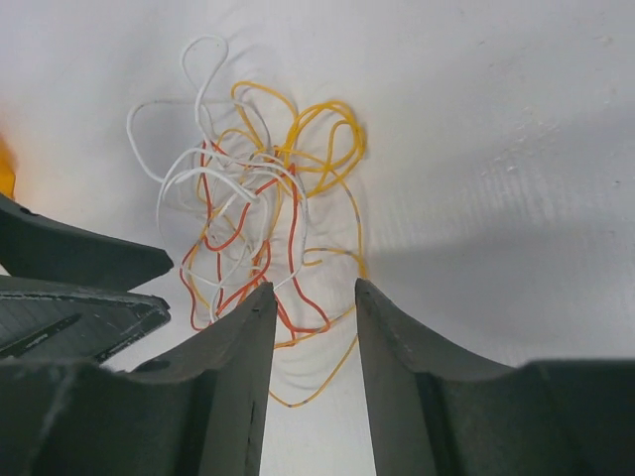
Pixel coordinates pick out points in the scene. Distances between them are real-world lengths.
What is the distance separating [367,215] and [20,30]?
1.614ft

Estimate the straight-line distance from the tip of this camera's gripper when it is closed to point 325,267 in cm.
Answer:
6.7

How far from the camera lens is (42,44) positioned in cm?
40.8

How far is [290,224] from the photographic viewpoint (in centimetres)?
22.9

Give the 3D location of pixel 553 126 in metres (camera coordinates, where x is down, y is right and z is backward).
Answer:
(-0.045, 0.091, -0.149)

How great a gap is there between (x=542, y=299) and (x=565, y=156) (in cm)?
5.7

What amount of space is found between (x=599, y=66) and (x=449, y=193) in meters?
0.069

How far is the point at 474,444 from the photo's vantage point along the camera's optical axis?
0.154 feet

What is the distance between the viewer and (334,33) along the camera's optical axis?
20.2 centimetres

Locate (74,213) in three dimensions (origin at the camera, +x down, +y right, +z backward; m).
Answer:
(-0.030, -0.249, -0.391)

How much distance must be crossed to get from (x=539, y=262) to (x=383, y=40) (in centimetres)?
12.5

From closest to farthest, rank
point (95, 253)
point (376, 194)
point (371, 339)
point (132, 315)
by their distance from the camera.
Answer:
point (371, 339), point (132, 315), point (376, 194), point (95, 253)

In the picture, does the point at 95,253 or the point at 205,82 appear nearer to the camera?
the point at 95,253

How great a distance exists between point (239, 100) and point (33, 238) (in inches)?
5.54

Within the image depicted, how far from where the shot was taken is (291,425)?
0.241 metres

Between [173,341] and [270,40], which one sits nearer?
[270,40]

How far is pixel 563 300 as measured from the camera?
0.151m

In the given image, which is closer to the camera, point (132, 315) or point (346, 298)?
point (132, 315)

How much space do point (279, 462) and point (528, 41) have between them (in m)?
0.267

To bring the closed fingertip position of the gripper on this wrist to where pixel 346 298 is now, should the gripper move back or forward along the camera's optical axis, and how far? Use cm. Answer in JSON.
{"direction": "forward", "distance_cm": 6.1}

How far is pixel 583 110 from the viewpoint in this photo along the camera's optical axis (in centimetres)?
14.3

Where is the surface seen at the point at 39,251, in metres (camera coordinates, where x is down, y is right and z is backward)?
(0.004, -0.152, -0.208)

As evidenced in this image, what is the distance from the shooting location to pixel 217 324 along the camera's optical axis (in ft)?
0.326

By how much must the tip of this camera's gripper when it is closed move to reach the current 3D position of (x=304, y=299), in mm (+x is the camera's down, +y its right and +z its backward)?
(16, -7, -78)

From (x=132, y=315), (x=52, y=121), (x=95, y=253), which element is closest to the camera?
(x=132, y=315)

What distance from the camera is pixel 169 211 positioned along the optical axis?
0.297m

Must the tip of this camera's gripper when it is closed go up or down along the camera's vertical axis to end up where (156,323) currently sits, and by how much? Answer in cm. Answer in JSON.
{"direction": "down", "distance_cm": 1.9}
